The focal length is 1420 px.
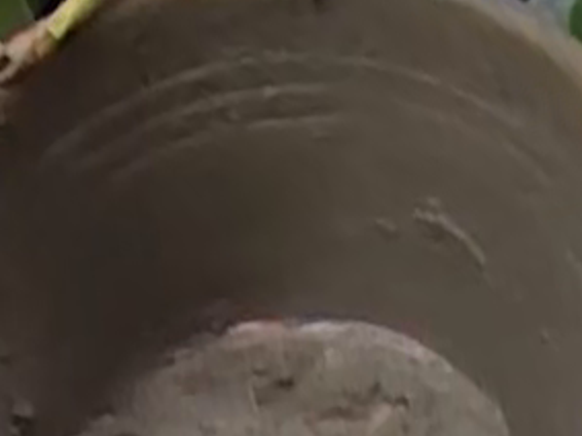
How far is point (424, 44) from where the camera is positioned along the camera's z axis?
1.814ft

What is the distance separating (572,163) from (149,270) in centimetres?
19.9

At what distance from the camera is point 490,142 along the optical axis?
56.3cm

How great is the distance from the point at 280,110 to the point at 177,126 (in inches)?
1.78

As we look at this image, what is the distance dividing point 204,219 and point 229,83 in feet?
0.232

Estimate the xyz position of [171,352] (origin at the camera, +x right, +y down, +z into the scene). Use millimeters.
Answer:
(-53, 61, 649)

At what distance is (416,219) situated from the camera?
608 mm

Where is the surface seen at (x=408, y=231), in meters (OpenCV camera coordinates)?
(0.051, 0.006, 0.613)

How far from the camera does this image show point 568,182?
0.535 meters

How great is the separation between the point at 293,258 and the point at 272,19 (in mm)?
122

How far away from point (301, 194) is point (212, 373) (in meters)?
0.094

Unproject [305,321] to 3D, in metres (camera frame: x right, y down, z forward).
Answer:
(0.007, 0.049, 0.666)

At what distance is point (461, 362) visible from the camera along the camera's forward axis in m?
0.651

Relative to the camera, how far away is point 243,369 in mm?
649

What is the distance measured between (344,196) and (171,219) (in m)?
0.074

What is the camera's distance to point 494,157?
1.857ft

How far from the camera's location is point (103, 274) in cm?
61.0

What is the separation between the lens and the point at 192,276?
647mm
